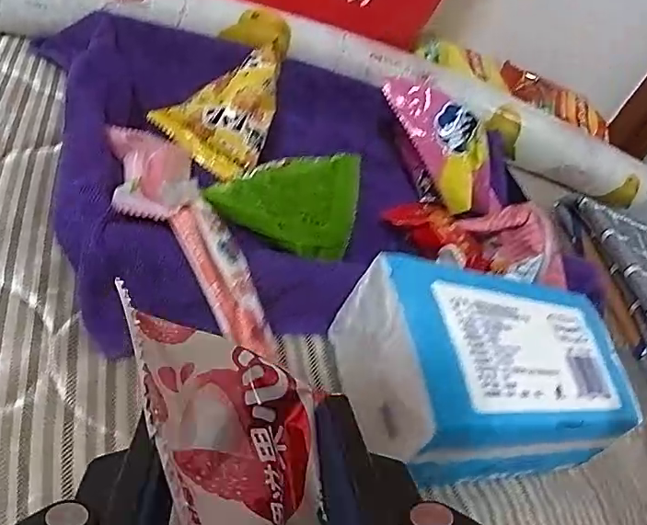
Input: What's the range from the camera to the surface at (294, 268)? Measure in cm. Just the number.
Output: 24.9
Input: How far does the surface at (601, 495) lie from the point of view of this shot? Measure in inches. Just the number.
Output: 11.7
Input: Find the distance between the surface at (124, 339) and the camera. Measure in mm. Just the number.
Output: 214
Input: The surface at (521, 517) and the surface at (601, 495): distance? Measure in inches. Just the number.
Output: 3.3
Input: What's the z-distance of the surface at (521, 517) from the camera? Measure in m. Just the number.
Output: 0.256
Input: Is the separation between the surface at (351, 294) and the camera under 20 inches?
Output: Yes
